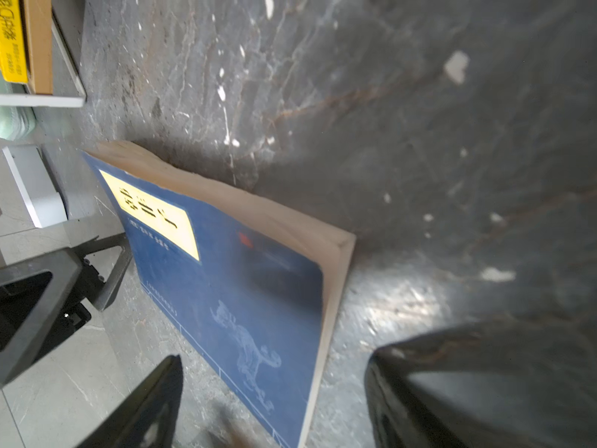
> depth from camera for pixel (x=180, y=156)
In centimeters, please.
14.1
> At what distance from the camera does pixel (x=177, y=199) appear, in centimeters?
11.2
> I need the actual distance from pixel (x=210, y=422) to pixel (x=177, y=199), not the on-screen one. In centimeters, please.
22.5
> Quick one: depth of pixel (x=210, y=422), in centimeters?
23.2
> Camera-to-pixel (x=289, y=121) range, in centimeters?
9.2
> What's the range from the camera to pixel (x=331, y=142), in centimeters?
8.5
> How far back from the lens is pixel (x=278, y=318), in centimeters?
10.2
